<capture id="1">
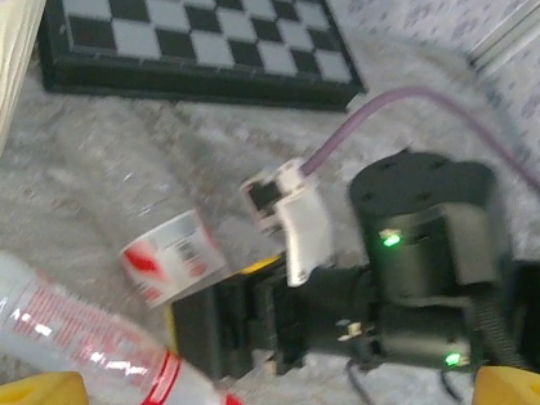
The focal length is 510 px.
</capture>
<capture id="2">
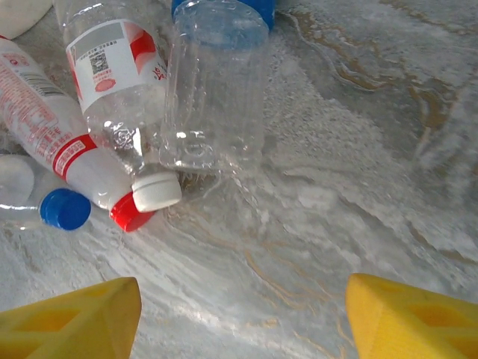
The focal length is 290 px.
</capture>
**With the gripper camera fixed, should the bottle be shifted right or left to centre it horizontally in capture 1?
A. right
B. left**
A. right

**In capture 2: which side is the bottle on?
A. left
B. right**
A. left

